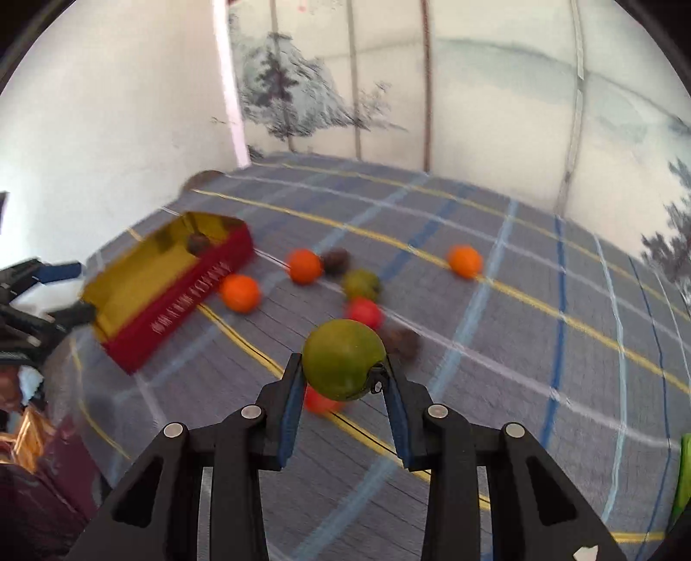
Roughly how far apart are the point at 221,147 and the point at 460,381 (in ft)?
6.75

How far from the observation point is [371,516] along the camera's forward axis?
0.12 metres

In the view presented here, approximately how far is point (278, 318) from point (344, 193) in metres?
0.32

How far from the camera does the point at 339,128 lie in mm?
1161

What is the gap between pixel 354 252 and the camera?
327mm

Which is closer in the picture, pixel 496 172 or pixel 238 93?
pixel 496 172

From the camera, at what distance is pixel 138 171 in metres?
1.19

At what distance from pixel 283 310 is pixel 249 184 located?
0.46m

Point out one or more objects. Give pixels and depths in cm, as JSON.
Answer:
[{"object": "table", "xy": [497, 302], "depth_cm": 25.0}, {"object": "green fruit", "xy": [343, 365], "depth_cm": 10.0}]

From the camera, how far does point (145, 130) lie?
3.558 feet

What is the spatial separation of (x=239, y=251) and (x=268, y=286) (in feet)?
0.22

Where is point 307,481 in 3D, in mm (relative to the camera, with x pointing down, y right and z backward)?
(125, -25, -142)

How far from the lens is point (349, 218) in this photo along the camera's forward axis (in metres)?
0.40

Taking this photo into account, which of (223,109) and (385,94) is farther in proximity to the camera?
(223,109)

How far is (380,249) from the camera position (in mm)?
329

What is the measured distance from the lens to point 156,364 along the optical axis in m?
0.21

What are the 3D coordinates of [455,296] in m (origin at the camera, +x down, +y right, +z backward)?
(0.004, 0.116, -0.261)

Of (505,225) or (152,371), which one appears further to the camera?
(505,225)
